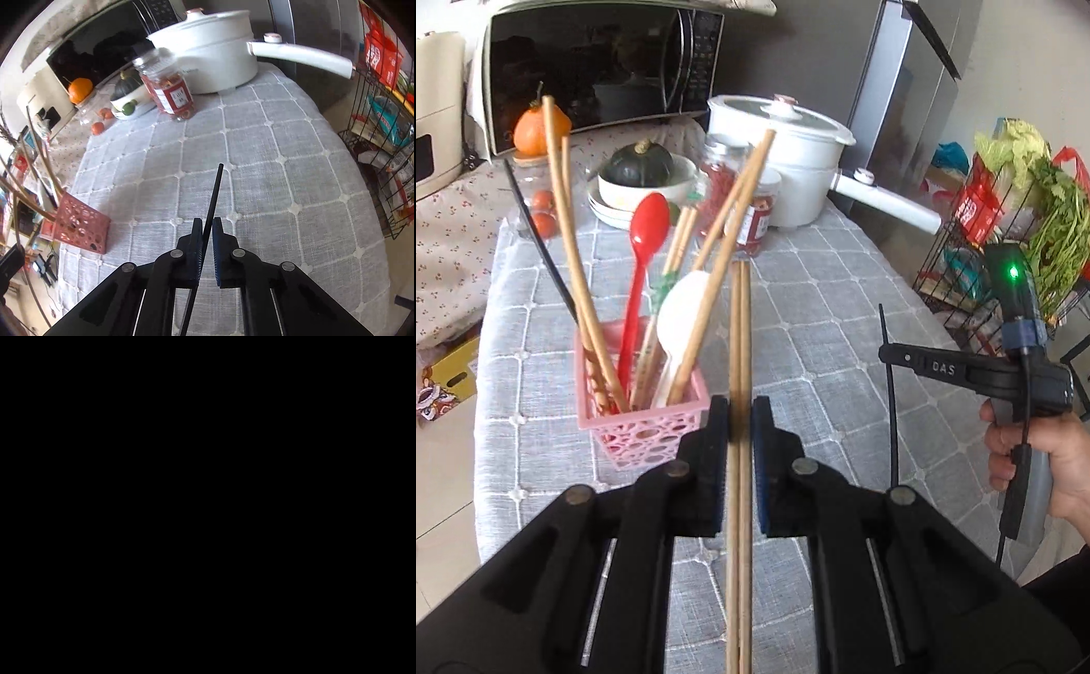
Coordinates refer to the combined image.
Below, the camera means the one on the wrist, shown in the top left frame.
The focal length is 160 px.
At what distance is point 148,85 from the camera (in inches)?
10.16

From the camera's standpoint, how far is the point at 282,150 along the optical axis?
7.90 inches

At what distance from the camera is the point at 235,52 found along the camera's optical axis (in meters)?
0.22

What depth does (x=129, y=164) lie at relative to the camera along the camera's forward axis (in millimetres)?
274

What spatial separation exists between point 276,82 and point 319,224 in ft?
1.01

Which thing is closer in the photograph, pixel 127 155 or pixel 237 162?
pixel 237 162

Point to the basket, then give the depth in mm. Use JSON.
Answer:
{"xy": [80, 227], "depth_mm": 166}

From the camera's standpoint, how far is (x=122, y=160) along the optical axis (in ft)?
0.94

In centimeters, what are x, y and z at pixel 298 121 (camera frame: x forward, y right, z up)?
(21.5, 14.6, 9.8)

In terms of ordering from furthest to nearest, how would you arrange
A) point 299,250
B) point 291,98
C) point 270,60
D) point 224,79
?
point 270,60
point 224,79
point 291,98
point 299,250

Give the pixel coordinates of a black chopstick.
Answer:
[215, 196]

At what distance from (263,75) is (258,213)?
33.1 centimetres

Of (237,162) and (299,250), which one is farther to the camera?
(237,162)

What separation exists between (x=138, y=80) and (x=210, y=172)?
30.4 centimetres

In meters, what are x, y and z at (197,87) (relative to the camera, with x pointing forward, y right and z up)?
(0.289, -0.023, 0.196)

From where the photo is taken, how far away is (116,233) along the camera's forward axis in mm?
209

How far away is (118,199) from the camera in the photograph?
0.24 meters

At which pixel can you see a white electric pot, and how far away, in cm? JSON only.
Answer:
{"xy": [207, 57], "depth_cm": 22.2}

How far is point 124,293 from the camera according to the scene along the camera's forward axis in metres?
0.05

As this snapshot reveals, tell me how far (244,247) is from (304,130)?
19.0cm
